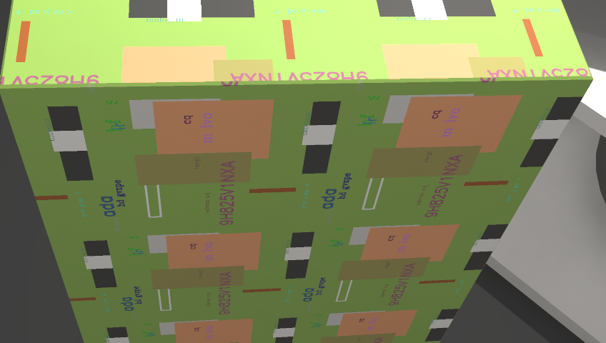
> Say the depth of the point at (578,159). Measure in cm.
61.1 centimetres
> What's the distance to the point at (48,261) from the camera position, in cm?
53.3 centimetres
> Which of the two, the point at (21,189) or the point at (436,269), is further from the camera?
the point at (21,189)
